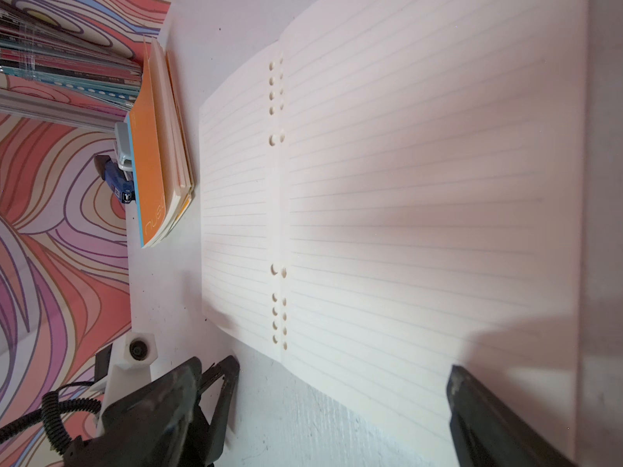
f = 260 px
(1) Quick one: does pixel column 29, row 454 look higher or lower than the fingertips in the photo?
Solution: Lower.
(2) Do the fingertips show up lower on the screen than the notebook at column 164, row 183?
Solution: Yes.
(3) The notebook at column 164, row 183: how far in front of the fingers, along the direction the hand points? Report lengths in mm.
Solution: Approx. 234 mm.
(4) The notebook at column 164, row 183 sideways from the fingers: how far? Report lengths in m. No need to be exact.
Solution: 0.19 m left.
